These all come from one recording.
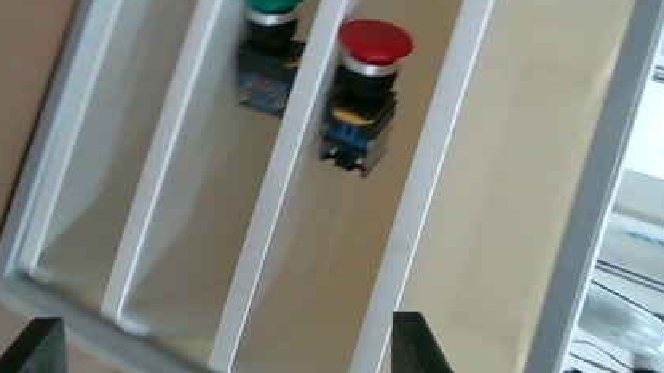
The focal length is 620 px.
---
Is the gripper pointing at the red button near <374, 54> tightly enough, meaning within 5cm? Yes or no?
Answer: No
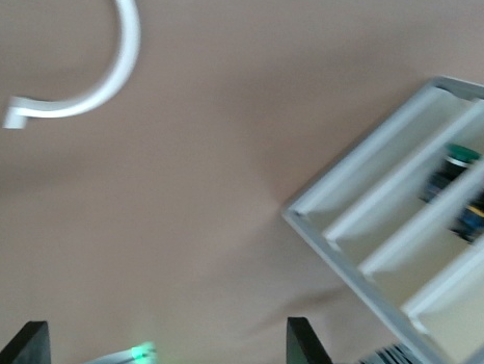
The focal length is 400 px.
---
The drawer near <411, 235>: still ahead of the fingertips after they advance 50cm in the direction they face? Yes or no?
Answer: No
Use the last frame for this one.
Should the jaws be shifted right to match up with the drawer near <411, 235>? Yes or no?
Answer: Yes
